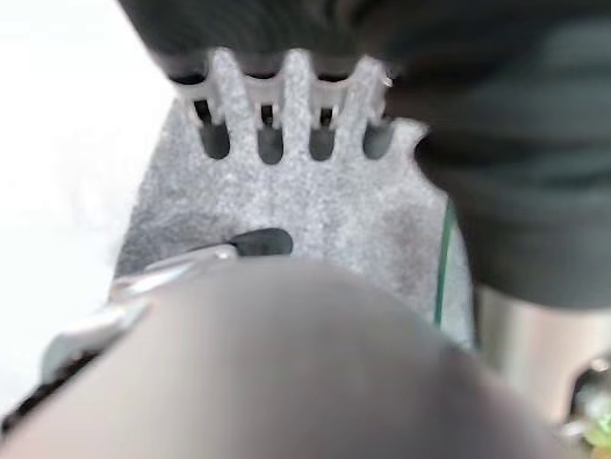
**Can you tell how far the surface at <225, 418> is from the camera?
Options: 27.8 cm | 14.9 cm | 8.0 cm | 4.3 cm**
8.0 cm

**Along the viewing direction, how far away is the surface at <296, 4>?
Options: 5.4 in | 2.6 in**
2.6 in

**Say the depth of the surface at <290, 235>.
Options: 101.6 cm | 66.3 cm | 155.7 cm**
66.3 cm

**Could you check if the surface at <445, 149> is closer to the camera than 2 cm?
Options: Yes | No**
No

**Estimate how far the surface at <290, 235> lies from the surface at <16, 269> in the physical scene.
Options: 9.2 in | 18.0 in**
18.0 in

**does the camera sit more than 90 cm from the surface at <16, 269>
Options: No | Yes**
No

